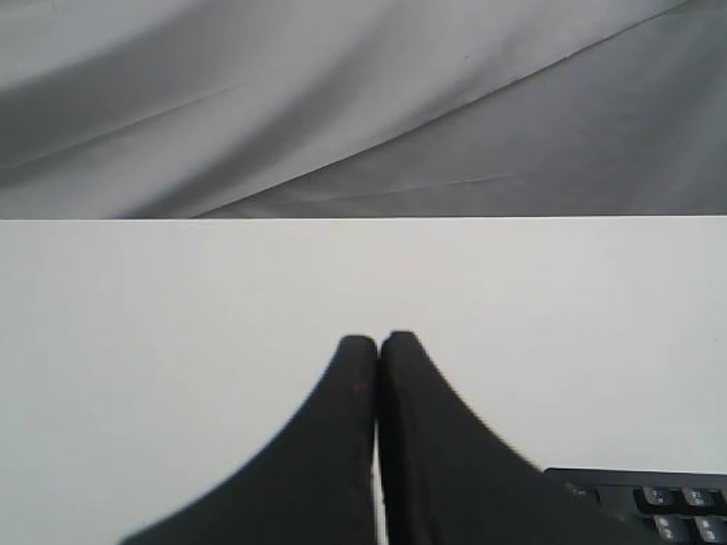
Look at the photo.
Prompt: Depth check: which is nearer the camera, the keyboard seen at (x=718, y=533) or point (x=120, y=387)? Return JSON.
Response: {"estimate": "keyboard seen at (x=718, y=533)"}

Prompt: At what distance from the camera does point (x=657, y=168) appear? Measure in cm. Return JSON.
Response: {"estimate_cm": 115.1}

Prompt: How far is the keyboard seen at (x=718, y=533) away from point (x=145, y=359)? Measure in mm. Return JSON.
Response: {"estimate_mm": 341}

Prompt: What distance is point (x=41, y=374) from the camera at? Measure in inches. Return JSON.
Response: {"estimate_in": 17.4}

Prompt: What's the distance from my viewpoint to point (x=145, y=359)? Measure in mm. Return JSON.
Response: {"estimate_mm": 455}

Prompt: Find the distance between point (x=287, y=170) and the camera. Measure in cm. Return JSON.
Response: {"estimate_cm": 119.6}

